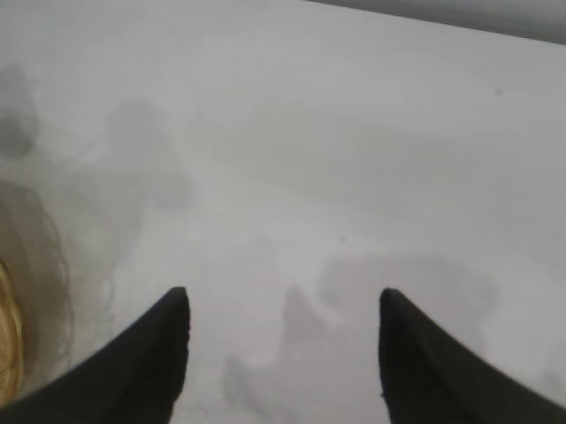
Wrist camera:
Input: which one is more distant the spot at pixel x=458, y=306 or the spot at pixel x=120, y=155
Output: The spot at pixel x=120, y=155
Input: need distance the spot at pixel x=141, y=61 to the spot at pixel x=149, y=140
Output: 7.1 centimetres
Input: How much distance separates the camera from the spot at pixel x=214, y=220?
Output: 32.0 centimetres
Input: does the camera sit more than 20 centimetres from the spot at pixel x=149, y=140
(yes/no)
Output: Yes
